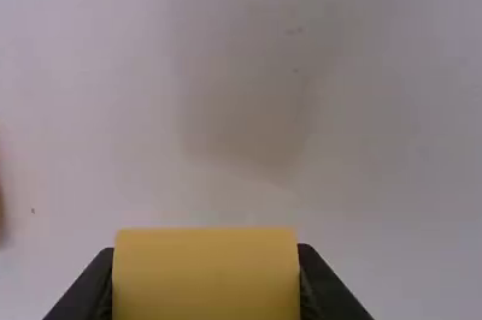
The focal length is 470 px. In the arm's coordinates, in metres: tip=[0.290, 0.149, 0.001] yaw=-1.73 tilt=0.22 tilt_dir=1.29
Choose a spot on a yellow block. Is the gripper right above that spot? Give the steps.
Yellow block: at (206, 304)
Where the gripper would land: (213, 273)
Error right in the image ≈ 0.003 m
Error up in the image ≈ 0.010 m, after correcting for the viewing angle (in raw pixels, the point is below the landing spot)
Image right, in the arm's axes = (cos(yaw), sin(yaw)) = (cos(-1.73), sin(-1.73)) = (-0.159, -0.987)
Image up, in the arm's axes = (-sin(yaw), cos(yaw)) = (0.987, -0.159)
Move = error right × image right + error up × image up = 0.003 × (-0.159, -0.987) + 0.010 × (0.987, -0.159) = (0.009, -0.005) m
Goal = tip + move = (0.290, 0.149) + (0.009, -0.005) = (0.299, 0.144) m
Distance to move = √(0.009² + (-0.005)²) = 0.010 m
Lined up (within 0.02 m)? 0.010 < 0.02, so yes
